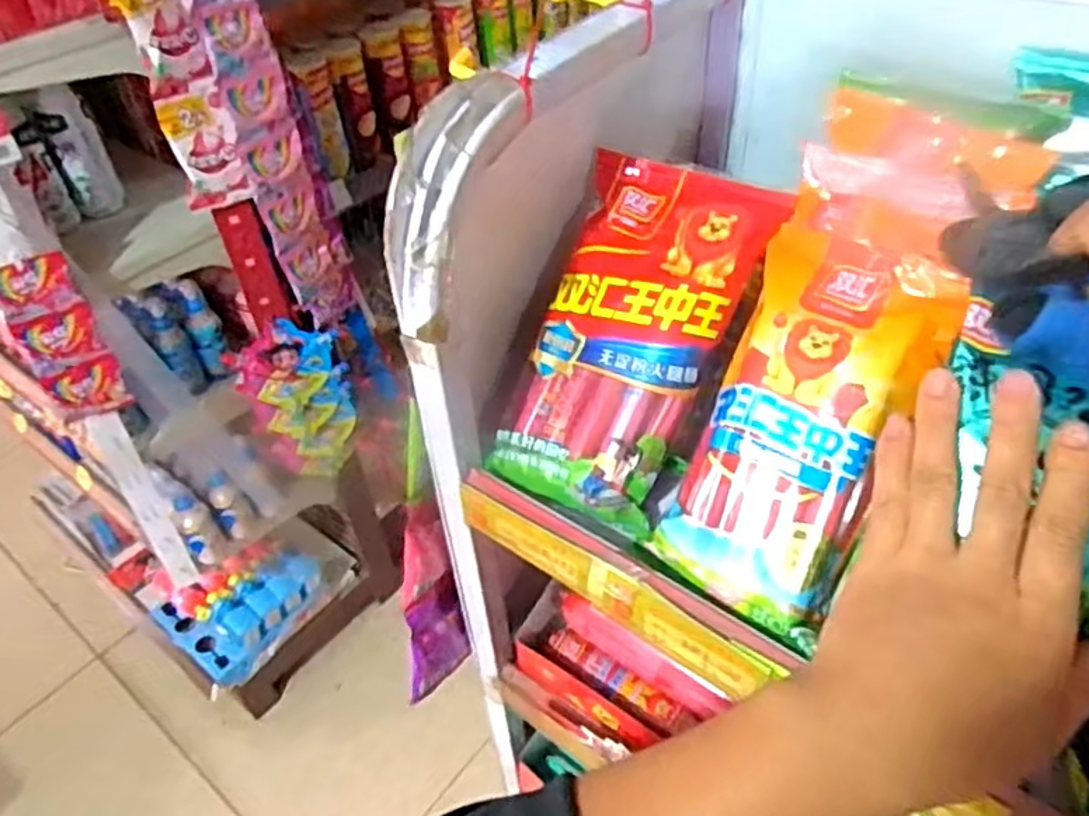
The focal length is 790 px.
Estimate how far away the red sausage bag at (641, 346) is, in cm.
43.0
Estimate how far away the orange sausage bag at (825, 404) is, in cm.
37.7
